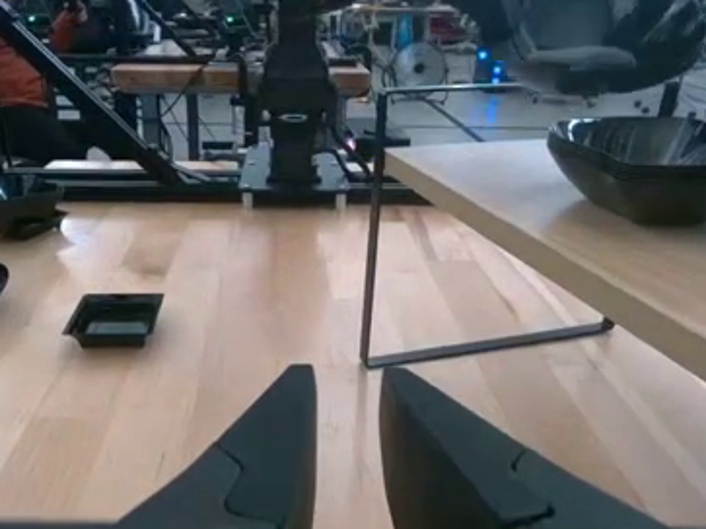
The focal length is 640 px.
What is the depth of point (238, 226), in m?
0.733
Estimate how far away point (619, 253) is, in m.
0.244
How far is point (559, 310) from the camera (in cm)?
54.9
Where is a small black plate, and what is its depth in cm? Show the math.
Location: (115, 317)
Edge pixels: (69, 320), (154, 320)
Span in pixels = 154 - 69 = 85 px
Actual span: about 6.6 cm
Depth = focal length * actual span / span in pixels = 640 * 6.6 / 85 = 49.7 cm
